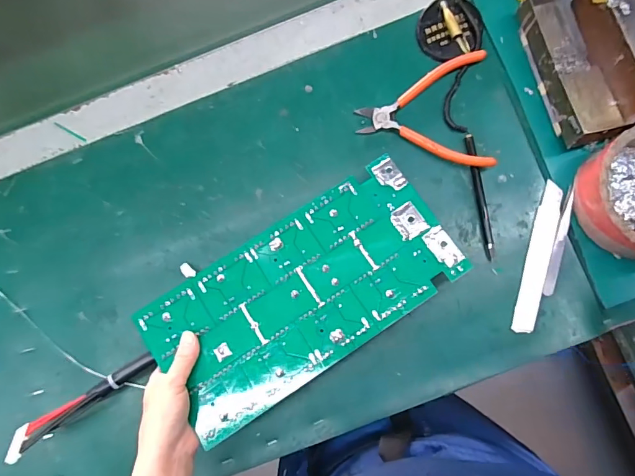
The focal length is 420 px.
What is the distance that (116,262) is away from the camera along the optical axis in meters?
0.461

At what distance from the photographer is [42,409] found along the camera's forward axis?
44.0 cm

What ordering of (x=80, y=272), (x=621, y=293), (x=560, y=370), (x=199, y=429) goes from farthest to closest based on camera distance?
(x=560, y=370), (x=80, y=272), (x=621, y=293), (x=199, y=429)

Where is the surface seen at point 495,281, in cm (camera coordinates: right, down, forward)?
(18.4, 4.5, 42.8)

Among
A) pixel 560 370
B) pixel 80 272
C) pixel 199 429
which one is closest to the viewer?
pixel 199 429

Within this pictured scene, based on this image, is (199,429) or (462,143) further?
(462,143)

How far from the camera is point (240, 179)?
0.470m

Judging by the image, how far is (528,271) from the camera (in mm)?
423

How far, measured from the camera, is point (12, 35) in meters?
0.546

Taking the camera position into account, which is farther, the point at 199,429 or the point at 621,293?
the point at 621,293

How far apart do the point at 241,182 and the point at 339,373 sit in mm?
230

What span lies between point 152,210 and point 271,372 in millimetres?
227

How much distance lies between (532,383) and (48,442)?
1.102m

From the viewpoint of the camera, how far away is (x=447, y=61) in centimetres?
45.8

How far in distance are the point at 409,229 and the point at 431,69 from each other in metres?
0.191

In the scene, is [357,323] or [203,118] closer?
[357,323]

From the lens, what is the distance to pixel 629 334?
2.941ft

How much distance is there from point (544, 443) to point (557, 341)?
89.4 cm

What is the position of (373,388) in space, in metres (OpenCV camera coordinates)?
(0.058, 0.155, 0.425)

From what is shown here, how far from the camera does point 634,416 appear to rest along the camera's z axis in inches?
36.11

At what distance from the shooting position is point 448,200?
0.445 meters

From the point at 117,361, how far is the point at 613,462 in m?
1.151

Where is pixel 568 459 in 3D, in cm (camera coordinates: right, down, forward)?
(65.3, 57.6, 104.6)
